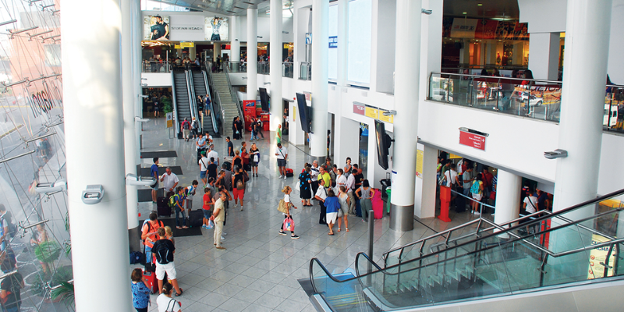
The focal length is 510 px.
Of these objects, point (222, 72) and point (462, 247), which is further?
point (222, 72)

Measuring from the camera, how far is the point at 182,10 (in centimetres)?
3575

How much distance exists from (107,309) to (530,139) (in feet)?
24.2

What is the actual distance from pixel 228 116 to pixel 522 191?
18022 millimetres

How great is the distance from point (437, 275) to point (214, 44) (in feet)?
126

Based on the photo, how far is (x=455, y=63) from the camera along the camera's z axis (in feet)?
70.6

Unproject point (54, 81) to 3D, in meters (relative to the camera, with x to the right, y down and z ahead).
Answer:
(-4.20, -1.22, 8.29)

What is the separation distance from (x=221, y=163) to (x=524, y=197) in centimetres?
1067

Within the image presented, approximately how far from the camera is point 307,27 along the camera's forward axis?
2236 cm

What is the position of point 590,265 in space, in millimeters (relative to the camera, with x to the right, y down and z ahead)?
(2711, 1069, 4949)

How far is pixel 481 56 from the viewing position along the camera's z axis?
21.5 metres

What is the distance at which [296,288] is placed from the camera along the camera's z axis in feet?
28.9

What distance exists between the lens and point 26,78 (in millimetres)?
6461

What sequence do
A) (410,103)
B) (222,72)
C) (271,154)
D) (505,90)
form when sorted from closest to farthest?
1. (505,90)
2. (410,103)
3. (271,154)
4. (222,72)

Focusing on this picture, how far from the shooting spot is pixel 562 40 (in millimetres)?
14938

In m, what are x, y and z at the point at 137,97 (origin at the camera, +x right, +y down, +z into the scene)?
(-5.11, -1.73, 14.88)

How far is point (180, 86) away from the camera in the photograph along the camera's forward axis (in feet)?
101

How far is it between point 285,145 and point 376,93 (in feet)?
31.0

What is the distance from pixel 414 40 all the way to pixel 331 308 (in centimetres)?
641

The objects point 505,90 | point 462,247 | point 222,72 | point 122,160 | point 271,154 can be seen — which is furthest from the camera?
point 222,72

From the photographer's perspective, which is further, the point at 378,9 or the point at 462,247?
the point at 378,9

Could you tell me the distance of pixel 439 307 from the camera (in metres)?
6.16

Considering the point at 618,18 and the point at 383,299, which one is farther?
the point at 618,18
